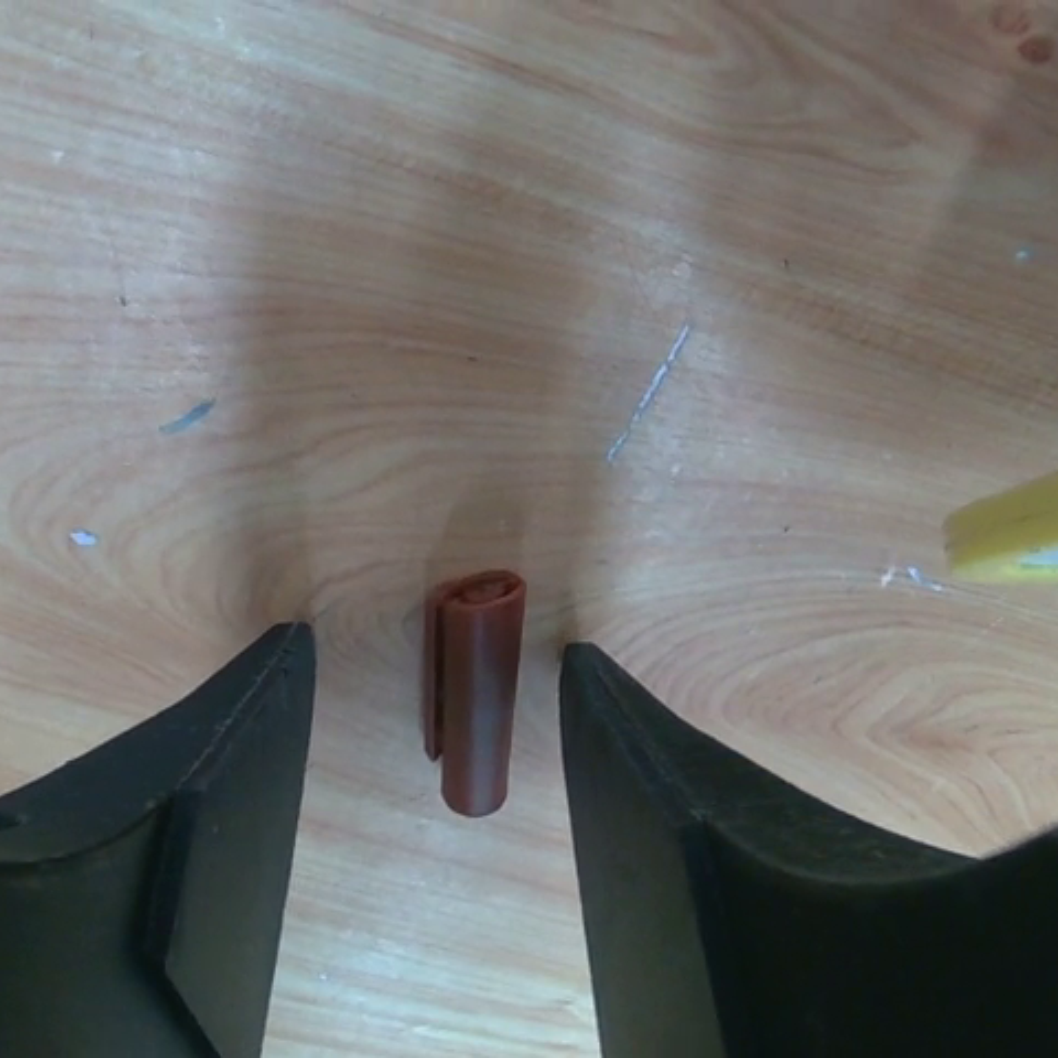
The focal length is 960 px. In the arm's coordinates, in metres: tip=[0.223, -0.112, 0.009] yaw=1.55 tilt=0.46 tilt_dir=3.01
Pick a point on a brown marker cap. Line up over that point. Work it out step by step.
Brown marker cap: at (477, 605)
Where the gripper would land: (433, 657)
Offset right in the image ≈ 0.006 m
Offset up in the image ≈ 0.014 m
Image right, in the arm's axes = (cos(yaw), sin(yaw)) = (cos(1.55), sin(1.55)) = (0.021, 1.000)
Image up, in the arm's axes = (-sin(yaw), cos(yaw)) = (-1.000, 0.021)
Move = offset right × image right + offset up × image up = 0.006 × (0.021, 1.000) + 0.014 × (-1.000, 0.021) = (-0.014, 0.006) m
Target = tip + move = (0.223, -0.112) + (-0.014, 0.006) = (0.209, -0.106) m
Distance to move = √((-0.014)² + 0.006²) = 0.015 m
Already lined up (within 0.02 m)? 0.015 < 0.02, so yes
